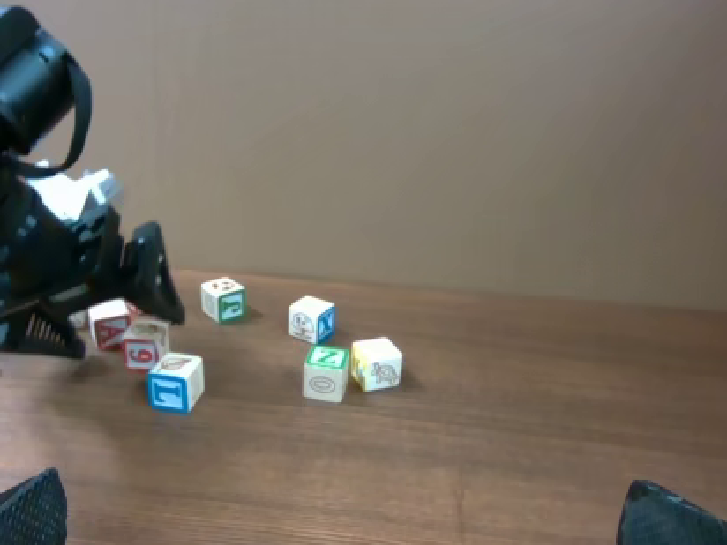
Question: After turning this image a quarter turn counterclockwise, is the green-lettered cube at (327, 360) below or above the baseball cube at (175, 381)?
(1) below (2) above
Answer: (2) above

Question: In a mirror-image copy of this picture, where would the baseball cube at (175, 381) be relative to the green-lettered cube at (327, 360): left or right?
(1) left (2) right
Answer: (2) right

